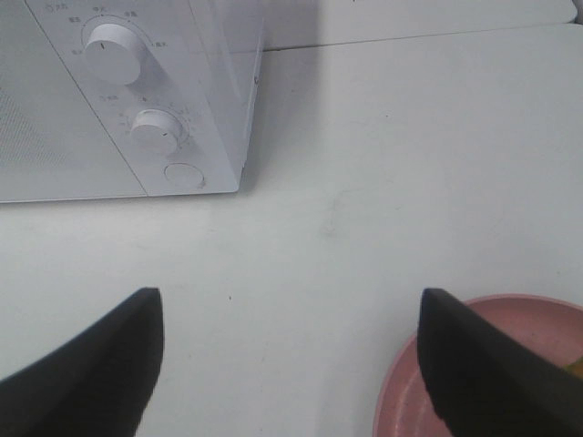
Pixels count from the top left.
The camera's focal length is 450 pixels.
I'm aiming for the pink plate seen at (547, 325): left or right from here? Right
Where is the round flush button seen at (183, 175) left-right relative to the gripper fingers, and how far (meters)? Left 0.092 m
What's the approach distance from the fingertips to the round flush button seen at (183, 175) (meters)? About 0.298 m
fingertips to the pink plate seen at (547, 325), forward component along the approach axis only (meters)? About 0.166 m
